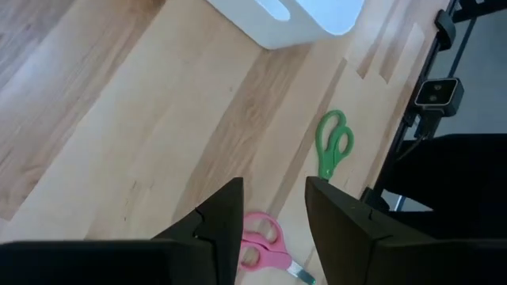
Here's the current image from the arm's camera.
In the image, is the green scissors at pixel (331, 155) up or down from the pink scissors at pixel (275, 258)?

up

Should the gripper move down or up in the image if it needs to back off from the white bin at pixel (283, 23)?

down

Are the fingers to the left of the green scissors at pixel (331, 155)?

yes

